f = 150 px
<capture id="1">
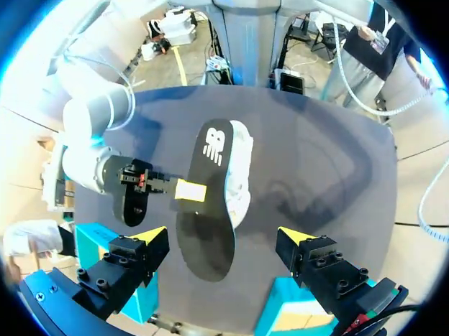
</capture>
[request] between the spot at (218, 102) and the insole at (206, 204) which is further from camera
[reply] spot at (218, 102)
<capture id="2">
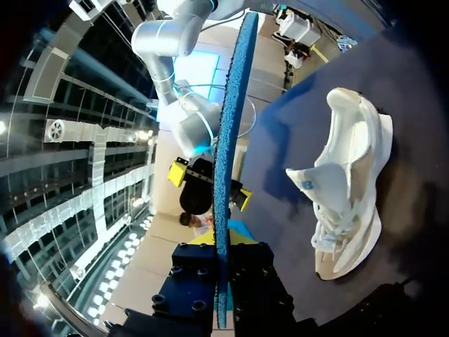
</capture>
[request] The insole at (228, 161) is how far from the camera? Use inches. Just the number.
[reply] 2.5
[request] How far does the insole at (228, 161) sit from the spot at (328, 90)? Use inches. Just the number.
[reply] 15.9
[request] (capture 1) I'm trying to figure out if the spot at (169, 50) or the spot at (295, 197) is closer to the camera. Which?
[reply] spot at (295, 197)
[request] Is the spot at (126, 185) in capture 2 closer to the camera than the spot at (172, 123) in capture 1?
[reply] nope
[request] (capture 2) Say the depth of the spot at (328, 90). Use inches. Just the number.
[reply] 10.8
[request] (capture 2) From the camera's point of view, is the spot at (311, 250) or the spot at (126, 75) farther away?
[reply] spot at (126, 75)
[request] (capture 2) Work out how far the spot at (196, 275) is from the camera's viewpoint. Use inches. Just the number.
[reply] 2.5
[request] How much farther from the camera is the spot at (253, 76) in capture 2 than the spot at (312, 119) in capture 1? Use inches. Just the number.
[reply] 59.6
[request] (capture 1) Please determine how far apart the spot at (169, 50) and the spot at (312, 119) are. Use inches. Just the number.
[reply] 92.7
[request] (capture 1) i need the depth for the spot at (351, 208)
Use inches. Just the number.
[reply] 14.9
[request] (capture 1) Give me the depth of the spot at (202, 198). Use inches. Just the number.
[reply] 8.1
